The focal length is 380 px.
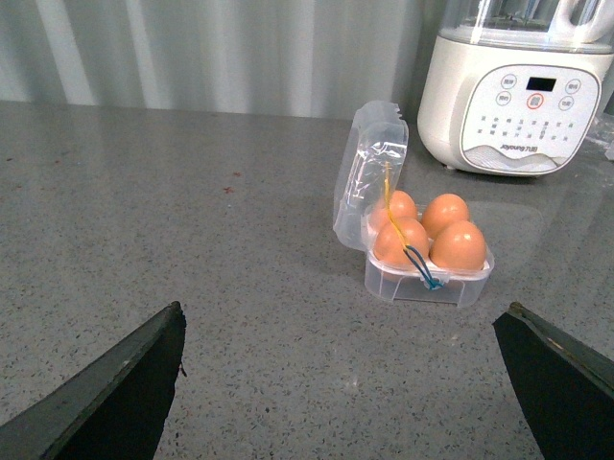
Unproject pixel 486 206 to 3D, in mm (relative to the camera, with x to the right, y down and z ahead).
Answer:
(222, -36, 469)

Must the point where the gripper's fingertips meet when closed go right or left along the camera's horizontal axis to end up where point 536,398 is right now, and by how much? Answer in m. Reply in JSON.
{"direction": "right", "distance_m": 0.044}

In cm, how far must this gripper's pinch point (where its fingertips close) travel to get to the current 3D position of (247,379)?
16.3

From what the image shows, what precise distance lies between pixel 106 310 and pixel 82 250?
93mm

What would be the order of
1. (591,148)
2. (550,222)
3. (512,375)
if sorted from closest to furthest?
(512,375)
(550,222)
(591,148)

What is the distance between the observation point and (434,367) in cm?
25.7

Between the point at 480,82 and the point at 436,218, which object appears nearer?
the point at 436,218

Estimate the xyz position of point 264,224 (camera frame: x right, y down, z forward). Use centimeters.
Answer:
(-4.4, -1.2, 40.4)

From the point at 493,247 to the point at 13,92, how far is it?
891 mm

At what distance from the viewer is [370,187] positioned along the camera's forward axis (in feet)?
0.893

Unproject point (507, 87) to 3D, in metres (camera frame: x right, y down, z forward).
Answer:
(0.241, -0.178, 0.456)

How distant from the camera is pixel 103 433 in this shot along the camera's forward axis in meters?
0.066

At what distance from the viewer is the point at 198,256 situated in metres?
0.350

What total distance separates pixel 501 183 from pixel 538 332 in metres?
0.505

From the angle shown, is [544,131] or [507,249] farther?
[544,131]

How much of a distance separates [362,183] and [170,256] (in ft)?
0.620

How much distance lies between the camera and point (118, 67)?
28.05 inches

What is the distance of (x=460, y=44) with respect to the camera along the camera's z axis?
0.473 m

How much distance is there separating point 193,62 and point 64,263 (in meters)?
0.510

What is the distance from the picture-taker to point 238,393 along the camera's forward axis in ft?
0.766

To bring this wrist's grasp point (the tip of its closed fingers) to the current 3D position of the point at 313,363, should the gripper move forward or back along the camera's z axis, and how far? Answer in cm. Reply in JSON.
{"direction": "forward", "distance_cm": 15.3}

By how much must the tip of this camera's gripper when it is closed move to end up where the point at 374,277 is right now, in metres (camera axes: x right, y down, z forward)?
(0.046, 0.012, 0.205)

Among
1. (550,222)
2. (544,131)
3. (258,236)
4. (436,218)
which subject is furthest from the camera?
(544,131)

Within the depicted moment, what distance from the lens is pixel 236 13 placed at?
66.5cm

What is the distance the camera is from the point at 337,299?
0.309m

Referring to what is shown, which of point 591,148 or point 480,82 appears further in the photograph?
point 591,148

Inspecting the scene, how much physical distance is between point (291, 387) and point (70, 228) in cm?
28.4
